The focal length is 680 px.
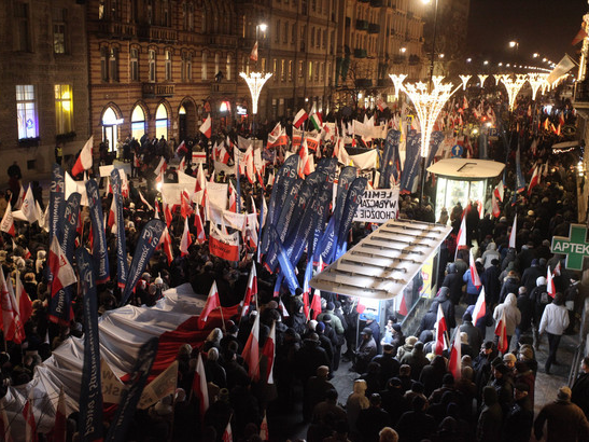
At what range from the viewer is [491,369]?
1010cm

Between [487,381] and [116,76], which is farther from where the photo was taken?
[116,76]

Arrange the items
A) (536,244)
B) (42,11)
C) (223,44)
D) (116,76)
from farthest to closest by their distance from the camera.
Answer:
(223,44) > (116,76) > (42,11) > (536,244)

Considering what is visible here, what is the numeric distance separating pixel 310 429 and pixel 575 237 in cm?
618

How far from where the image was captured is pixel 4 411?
8.19m

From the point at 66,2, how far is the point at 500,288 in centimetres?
2477

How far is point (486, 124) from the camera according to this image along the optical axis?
34.8 metres

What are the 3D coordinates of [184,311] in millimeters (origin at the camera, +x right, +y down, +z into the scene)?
(-2053, 1681, 12669)

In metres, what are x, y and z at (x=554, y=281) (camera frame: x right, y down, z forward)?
(5.29, 1.24, 13.95)

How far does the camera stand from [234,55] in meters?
46.2

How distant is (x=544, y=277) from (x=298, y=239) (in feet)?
16.5

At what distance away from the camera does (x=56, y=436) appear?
310 inches

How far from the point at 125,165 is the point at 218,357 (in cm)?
2440

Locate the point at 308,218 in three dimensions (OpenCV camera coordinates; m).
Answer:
(0.28, -0.05, 13.62)

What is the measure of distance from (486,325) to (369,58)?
219 feet

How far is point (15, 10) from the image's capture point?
92.3 ft

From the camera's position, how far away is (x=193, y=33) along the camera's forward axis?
4068 centimetres

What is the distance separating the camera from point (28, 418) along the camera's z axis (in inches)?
308

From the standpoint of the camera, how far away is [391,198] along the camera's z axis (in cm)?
1517

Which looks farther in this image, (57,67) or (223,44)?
(223,44)

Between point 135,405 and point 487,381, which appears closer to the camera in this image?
point 135,405

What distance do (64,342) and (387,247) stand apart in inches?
262

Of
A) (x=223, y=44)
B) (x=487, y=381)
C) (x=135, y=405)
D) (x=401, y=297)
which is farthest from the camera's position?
(x=223, y=44)
